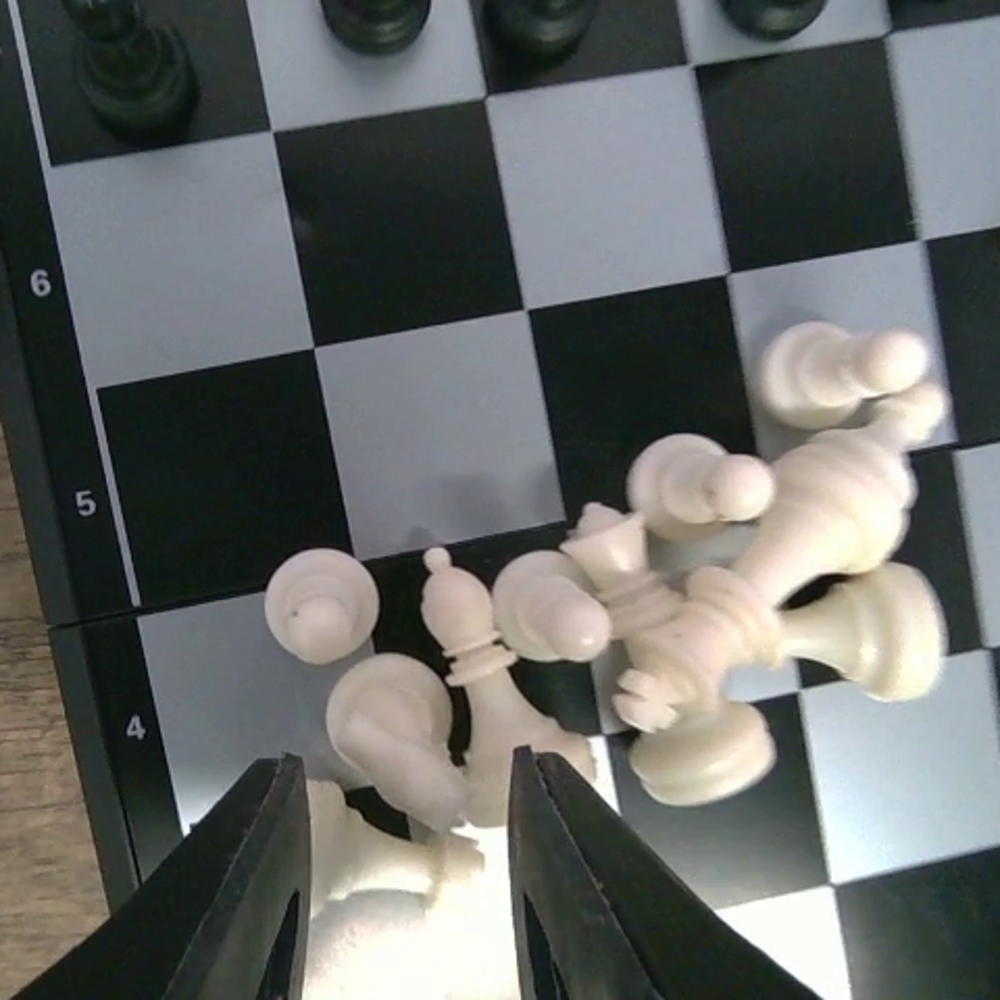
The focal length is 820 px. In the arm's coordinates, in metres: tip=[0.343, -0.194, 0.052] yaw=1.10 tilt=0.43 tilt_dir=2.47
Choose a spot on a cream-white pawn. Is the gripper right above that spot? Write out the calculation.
Cream-white pawn: at (390, 709)
Going straight down, the gripper lands at: (408, 792)
Offset right in the picture ≈ -0.001 m
Offset up in the picture ≈ 0.008 m
Picture right, in the arm's axes = (cos(yaw), sin(yaw)) = (cos(1.10), sin(1.10)) = (0.454, 0.891)
Picture up, in the arm's axes = (-sin(yaw), cos(yaw)) = (-0.891, 0.454)
Move = offset right · picture right + offset up · picture up = -0.001 · (0.454, 0.891) + 0.008 · (-0.891, 0.454) = (-0.008, 0.003) m
Goal = tip + move = (0.343, -0.194) + (-0.008, 0.003) = (0.335, -0.191) m
Length of the move = √((-0.008)² + 0.003²) = 0.009 m
Lined up (within 0.02 m)? 0.009 < 0.02, so yes
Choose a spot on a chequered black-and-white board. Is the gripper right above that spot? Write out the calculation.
Chequered black-and-white board: at (386, 317)
Going straight down, the gripper lands at: (408, 792)
Offset right in the picture ≈ 0.000 m
Offset up in the picture ≈ 0.063 m
Picture right, in the arm's axes = (cos(yaw), sin(yaw)) = (cos(1.10), sin(1.10)) = (0.454, 0.891)
Picture up, in the arm's axes = (-sin(yaw), cos(yaw)) = (-0.891, 0.454)
Move = offset right · picture right + offset up · picture up = 0.000 · (0.454, 0.891) + 0.063 · (-0.891, 0.454) = (-0.056, 0.029) m
Goal = tip + move = (0.343, -0.194) + (-0.056, 0.029) = (0.287, -0.165) m
Length of the move = √((-0.056)² + 0.029²) = 0.063 m
Lined up (within 0.02 m)? 0.063 ≥ 0.02, so no
